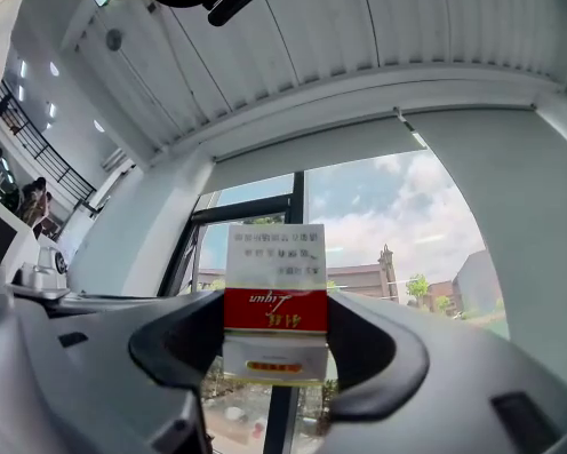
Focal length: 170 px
camera range to pixel (146, 146)	176.9 cm
3D dist pixel (186, 199) to pixel (278, 261)	144.7 cm
less depth (pixel (172, 278) vs pixel (186, 199))	pixel (172, 278)
